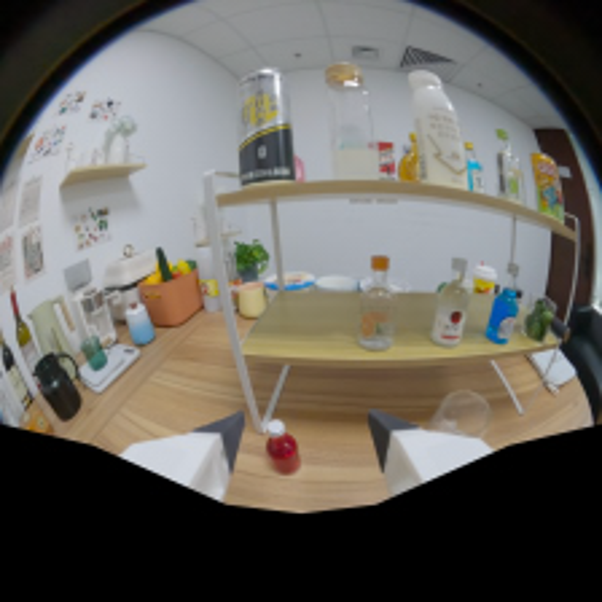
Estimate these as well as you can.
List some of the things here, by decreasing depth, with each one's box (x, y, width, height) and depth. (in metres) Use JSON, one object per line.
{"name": "green potted plant", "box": [234, 239, 35, 43], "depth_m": 1.419}
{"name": "white bottle", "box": [196, 247, 24, 65], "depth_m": 0.725}
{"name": "orange basket", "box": [137, 269, 67, 56], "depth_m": 0.627}
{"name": "two-tier wooden shelf", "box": [204, 172, 374, 261], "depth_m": 0.302}
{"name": "clear glass bottle", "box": [398, 132, 21, 51], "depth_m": 0.255}
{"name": "red bottle", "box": [266, 419, 35, 54], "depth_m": 0.225}
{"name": "clear glass bottle", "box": [465, 142, 19, 52], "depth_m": 0.219}
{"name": "clear glass bottle", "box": [357, 255, 38, 94], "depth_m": 0.219}
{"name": "clear glass bottle", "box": [430, 258, 40, 89], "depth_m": 0.207}
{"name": "clear glass cup", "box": [427, 390, 65, 48], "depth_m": 0.189}
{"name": "clear glass bottle", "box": [325, 62, 54, 118], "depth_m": 0.172}
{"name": "black and silver can", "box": [239, 67, 57, 118], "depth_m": 0.163}

